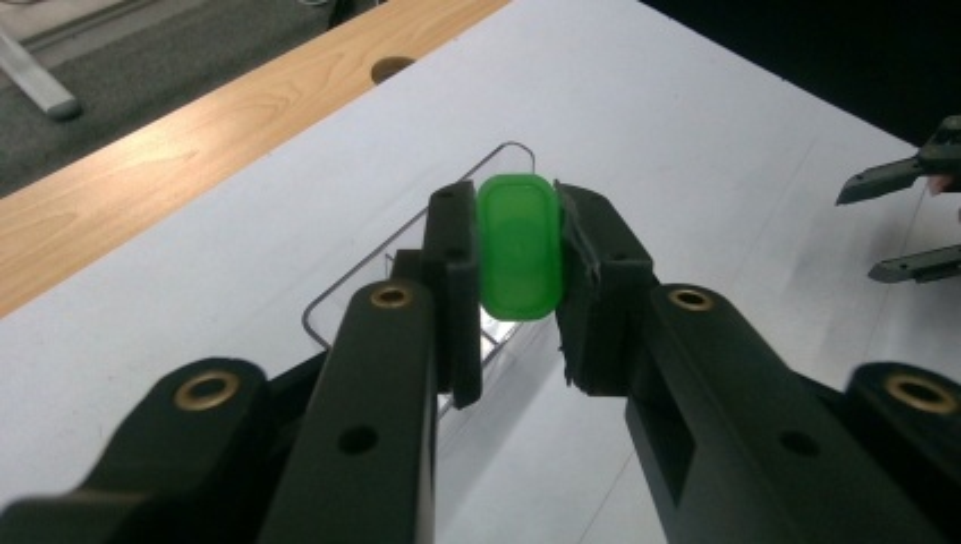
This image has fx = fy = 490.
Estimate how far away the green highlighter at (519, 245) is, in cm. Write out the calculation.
True span: about 3.1 cm
Edges: (518, 175), (522, 320)
Apparent span = sqrt((522 - 518)^2 + (320 - 175)^2) = 145 px
Distance from the camera = focal length * true span / apparent span = 490 * 3.1 / 145 = 10.5 cm
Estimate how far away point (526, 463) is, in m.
0.253
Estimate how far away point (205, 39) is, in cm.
130.7
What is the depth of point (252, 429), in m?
0.062
